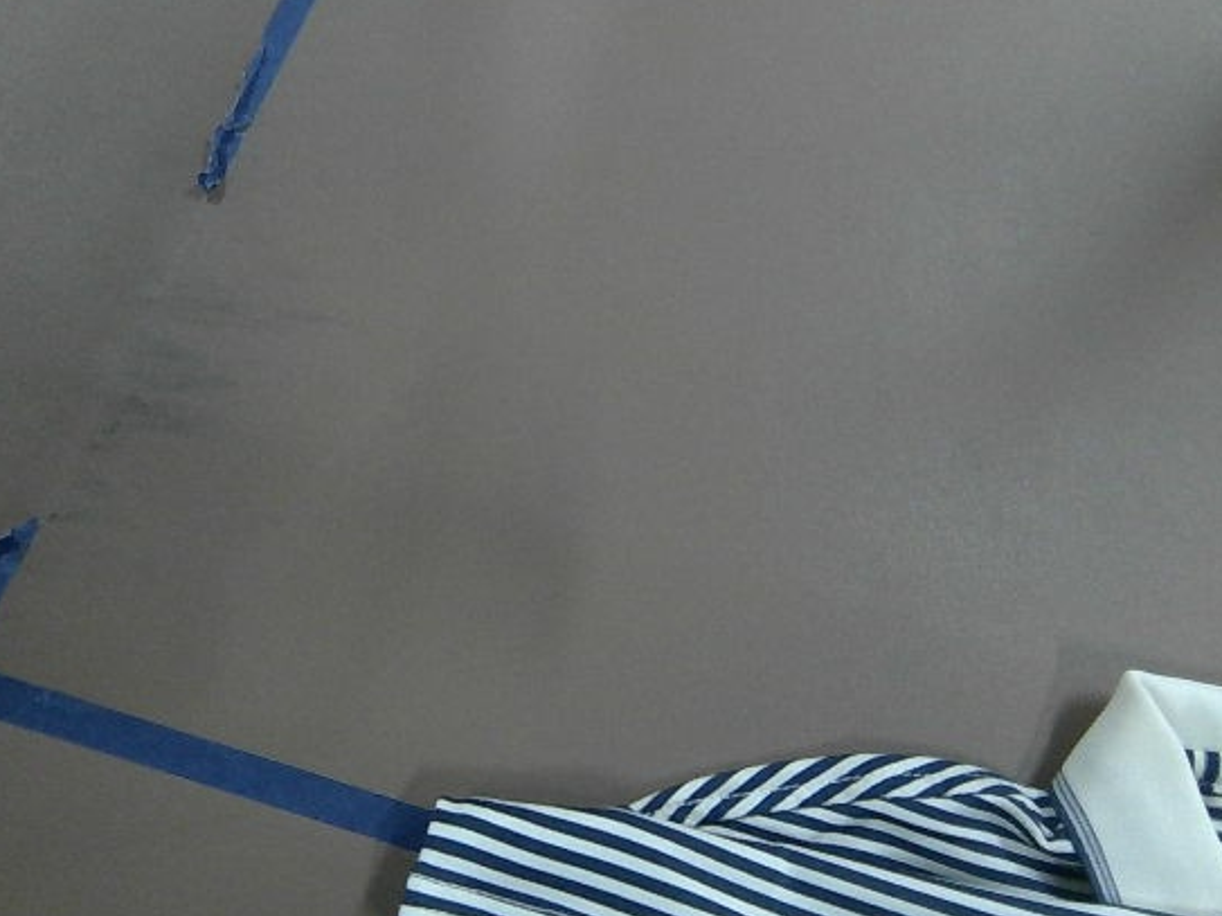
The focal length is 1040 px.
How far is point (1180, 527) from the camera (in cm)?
31.2
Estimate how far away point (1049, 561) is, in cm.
30.2
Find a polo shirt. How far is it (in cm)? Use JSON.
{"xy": [863, 865], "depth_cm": 25.9}
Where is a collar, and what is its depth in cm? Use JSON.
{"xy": [1133, 809], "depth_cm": 26.6}
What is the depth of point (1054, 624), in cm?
29.5
